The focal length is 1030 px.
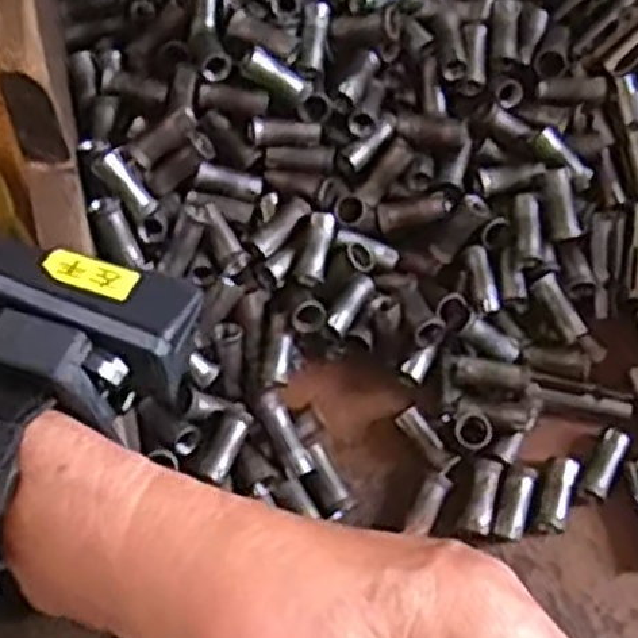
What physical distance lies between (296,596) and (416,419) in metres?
0.14

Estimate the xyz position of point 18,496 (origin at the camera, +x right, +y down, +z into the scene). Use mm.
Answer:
(-70, 42, 242)

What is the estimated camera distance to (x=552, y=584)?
0.35 m

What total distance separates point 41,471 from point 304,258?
0.14 metres

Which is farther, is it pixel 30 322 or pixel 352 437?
pixel 352 437

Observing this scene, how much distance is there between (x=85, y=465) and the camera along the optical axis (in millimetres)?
244

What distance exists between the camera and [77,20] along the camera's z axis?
40.1 centimetres

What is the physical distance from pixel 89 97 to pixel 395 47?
0.371ft

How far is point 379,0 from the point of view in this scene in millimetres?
359

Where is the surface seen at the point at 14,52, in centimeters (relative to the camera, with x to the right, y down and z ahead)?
(-9.5, -8.3, 31.5)

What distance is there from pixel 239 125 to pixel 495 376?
4.96 inches

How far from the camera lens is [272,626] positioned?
22.6cm

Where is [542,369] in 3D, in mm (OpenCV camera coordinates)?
(78, 18, 362)

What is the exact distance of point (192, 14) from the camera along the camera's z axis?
0.37 m

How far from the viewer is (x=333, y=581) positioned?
233mm

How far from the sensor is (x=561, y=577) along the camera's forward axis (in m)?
0.35

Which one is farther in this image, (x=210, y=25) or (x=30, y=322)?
(x=210, y=25)

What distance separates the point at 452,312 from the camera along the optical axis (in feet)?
1.18

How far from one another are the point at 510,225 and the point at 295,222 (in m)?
0.08

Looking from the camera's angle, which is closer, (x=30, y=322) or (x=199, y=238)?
(x=30, y=322)

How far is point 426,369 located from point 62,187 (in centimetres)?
13.9
